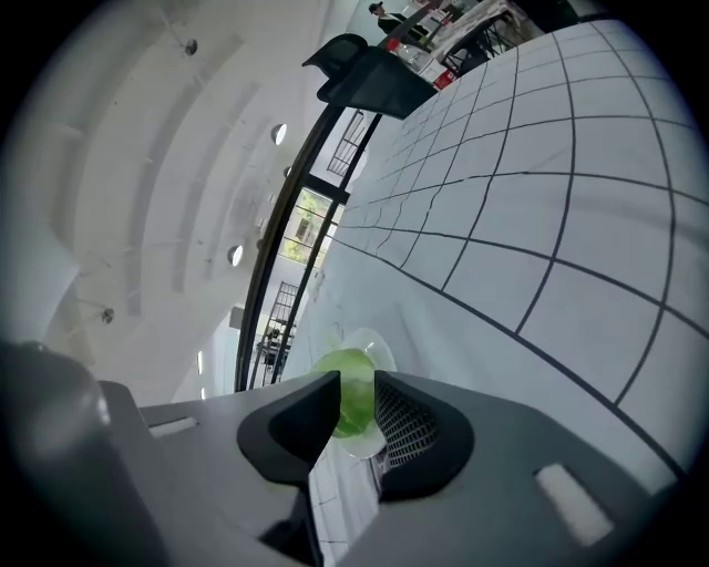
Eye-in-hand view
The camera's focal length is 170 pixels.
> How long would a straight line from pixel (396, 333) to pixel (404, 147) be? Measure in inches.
15.4in.
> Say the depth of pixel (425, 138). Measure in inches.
9.3in.
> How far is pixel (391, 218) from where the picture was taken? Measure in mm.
267mm.
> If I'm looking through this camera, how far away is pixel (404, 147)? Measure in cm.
30.7cm.
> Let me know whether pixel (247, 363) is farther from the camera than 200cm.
No.
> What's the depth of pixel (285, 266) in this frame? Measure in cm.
565.8cm.
